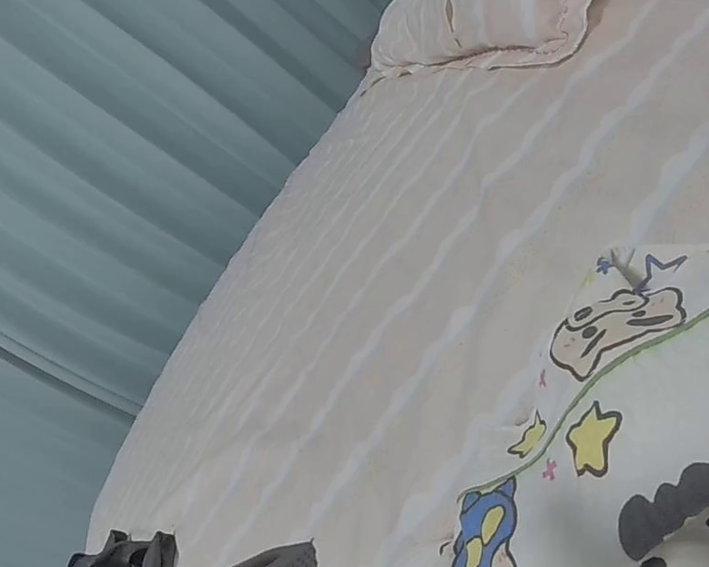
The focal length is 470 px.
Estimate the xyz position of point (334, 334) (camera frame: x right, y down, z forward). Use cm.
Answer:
(-1.9, 4.6, 44.3)

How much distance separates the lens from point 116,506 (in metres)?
1.103

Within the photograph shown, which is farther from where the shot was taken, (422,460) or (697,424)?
(422,460)

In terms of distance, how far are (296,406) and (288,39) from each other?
53.18 inches

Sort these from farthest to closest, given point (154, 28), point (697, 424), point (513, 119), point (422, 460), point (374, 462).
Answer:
point (154, 28) > point (513, 119) > point (374, 462) > point (422, 460) > point (697, 424)

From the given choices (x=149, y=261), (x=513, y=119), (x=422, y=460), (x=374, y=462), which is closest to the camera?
(x=422, y=460)

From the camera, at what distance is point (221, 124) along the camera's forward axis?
147.6cm

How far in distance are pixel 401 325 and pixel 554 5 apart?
348 millimetres

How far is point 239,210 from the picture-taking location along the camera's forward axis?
1571 mm

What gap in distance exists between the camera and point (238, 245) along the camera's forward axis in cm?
160.3

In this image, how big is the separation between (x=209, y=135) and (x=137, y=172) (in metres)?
0.245

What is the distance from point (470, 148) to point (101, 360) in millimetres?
1603

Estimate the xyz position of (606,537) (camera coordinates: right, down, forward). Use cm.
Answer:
(6.4, 7.0, 10.4)

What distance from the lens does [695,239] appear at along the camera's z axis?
172 millimetres

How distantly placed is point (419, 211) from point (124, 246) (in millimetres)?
1356

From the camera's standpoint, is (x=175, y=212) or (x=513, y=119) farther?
(x=175, y=212)

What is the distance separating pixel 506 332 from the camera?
24.9 centimetres

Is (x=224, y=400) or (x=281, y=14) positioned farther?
(x=281, y=14)

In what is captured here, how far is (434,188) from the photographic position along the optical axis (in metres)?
0.436

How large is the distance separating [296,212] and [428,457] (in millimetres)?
717

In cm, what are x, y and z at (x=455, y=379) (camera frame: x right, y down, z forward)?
(5.7, 5.5, 26.6)

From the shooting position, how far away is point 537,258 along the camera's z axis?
0.260 meters

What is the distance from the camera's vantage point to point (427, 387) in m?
0.284
